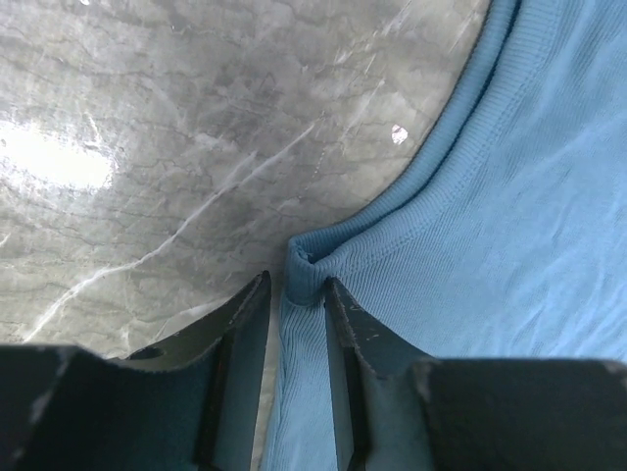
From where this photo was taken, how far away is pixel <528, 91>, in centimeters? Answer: 14.5 cm
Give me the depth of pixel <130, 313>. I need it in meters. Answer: 0.144 m
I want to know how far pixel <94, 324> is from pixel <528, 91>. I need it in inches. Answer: 7.3 in
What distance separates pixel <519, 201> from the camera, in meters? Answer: 0.174 m
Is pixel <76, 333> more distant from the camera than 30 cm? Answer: No
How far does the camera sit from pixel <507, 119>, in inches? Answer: 5.8 in
